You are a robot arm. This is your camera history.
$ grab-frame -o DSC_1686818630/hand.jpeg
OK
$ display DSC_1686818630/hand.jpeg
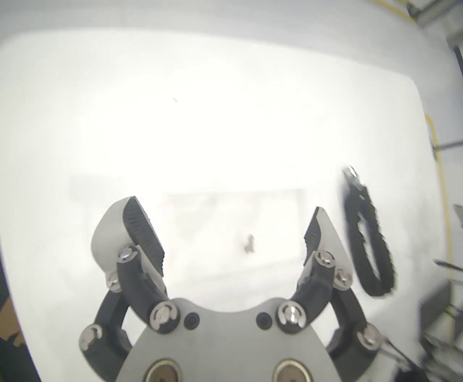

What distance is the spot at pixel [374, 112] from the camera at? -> 40.2 cm
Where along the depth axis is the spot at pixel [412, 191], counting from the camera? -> 43.5 cm
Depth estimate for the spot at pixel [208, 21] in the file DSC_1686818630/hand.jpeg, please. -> 28.2 cm
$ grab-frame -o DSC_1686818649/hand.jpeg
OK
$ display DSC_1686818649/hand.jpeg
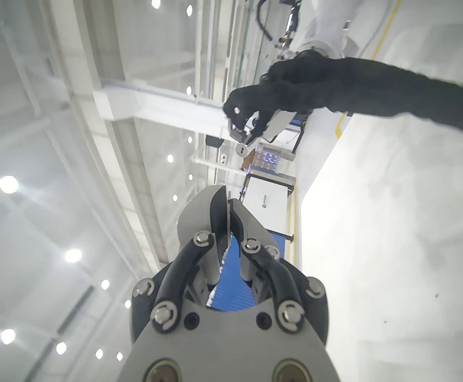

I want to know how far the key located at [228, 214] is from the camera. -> 12.3 cm
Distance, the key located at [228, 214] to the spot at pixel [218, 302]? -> 265.8 cm
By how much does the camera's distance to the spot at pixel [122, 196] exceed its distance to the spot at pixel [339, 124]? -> 221.3 cm
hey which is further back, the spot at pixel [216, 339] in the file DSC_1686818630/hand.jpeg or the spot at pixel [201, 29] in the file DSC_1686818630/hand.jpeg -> the spot at pixel [201, 29] in the file DSC_1686818630/hand.jpeg
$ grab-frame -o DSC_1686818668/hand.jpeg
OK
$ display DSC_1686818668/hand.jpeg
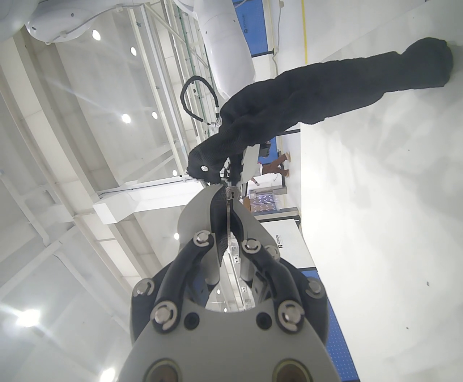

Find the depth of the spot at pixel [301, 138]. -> 55.8 cm
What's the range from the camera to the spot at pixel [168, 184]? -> 450.3 cm
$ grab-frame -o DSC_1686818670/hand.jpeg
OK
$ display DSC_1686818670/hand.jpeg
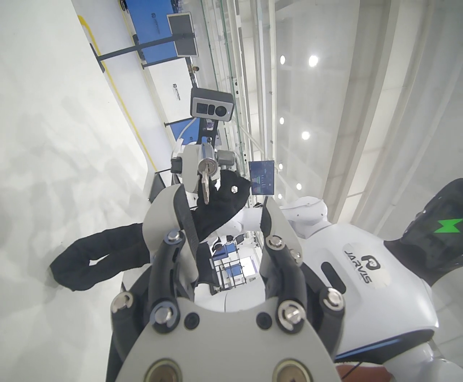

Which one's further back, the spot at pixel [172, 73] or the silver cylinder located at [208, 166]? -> the spot at pixel [172, 73]
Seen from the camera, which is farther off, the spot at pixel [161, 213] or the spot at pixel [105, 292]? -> the spot at pixel [105, 292]
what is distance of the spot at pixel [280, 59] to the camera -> 424.1 cm
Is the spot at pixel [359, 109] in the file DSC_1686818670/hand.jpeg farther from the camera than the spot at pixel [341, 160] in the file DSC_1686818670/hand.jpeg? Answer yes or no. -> no
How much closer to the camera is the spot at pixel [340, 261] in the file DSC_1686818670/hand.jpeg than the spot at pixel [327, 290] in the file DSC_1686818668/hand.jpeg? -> 14.8 cm
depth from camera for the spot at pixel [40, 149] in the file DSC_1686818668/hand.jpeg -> 330.2 cm
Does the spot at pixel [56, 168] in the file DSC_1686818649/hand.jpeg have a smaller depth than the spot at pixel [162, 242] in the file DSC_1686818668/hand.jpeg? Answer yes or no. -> yes
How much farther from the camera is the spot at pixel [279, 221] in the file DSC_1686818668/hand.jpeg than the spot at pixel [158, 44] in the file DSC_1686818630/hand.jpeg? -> 358.2 cm
